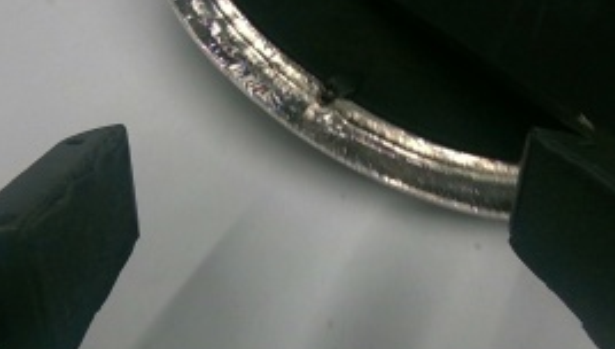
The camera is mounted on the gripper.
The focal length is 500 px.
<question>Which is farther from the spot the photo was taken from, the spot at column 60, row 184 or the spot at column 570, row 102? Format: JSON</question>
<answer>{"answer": "spot at column 570, row 102"}</answer>
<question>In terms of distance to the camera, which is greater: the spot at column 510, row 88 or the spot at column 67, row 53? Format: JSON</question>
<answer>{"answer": "spot at column 67, row 53"}</answer>
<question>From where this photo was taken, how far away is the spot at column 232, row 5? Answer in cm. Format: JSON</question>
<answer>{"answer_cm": 13.0}</answer>
